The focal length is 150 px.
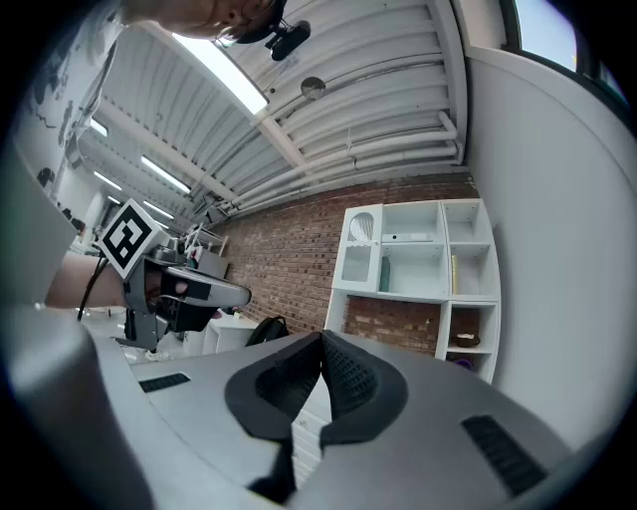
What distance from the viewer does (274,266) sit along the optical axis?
2.011 metres

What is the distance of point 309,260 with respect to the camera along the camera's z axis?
5.642 ft

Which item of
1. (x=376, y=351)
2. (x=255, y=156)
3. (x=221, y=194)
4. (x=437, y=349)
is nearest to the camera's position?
(x=376, y=351)

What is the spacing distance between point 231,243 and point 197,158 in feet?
6.596

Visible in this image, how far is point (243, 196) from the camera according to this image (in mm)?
2552

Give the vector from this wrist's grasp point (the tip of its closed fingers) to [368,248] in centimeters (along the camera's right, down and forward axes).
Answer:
(34.9, -10.2, 91.5)

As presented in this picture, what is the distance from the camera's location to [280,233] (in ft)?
7.290

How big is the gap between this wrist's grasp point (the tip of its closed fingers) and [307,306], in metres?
1.481

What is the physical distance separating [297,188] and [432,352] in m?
2.435

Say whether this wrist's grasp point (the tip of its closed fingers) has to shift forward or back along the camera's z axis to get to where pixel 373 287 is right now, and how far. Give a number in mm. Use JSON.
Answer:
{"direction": "forward", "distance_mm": 785}

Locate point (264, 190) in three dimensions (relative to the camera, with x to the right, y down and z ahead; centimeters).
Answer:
(-94.5, -110.3, 235.9)

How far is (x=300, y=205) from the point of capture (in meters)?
2.231

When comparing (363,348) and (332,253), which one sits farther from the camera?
(332,253)

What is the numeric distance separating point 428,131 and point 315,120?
4.313 feet

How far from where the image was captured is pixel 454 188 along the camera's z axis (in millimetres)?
1127

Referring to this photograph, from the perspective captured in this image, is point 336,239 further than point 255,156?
No

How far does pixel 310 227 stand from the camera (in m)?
1.923

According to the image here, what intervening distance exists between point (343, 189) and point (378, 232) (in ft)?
3.687

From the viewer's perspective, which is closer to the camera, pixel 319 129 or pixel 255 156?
pixel 319 129

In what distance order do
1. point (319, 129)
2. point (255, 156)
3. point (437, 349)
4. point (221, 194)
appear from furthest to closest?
point (221, 194), point (255, 156), point (319, 129), point (437, 349)

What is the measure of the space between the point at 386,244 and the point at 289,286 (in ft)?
3.945

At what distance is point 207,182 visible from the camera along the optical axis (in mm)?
2781

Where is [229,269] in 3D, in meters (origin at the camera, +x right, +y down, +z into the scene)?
(-1.788, 0.276, 2.709)

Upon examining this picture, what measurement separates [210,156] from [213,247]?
2160 millimetres

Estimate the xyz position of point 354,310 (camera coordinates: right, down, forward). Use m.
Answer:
(0.301, 0.472, 1.236)

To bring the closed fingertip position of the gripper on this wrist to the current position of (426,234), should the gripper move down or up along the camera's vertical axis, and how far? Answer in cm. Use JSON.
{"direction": "up", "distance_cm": 18.7}

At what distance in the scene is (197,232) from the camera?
2.704m
